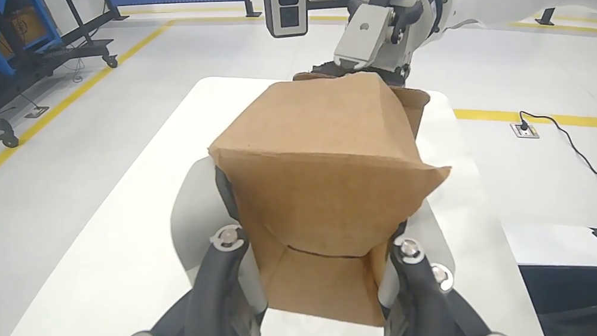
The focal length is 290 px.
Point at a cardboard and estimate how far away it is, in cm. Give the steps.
Pixel: (323, 167)
Edges: (214, 141), (400, 222)
Apparent size = sqrt((400 - 214)**2 + (222 - 141)**2) = 203 px
Actual size ~ 7.4 cm
Depth = focal length * actual size / apparent size = 290 * 7.4 / 203 = 10.6 cm
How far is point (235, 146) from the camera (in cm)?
10.4
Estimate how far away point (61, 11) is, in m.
2.347
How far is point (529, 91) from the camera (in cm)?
179.8
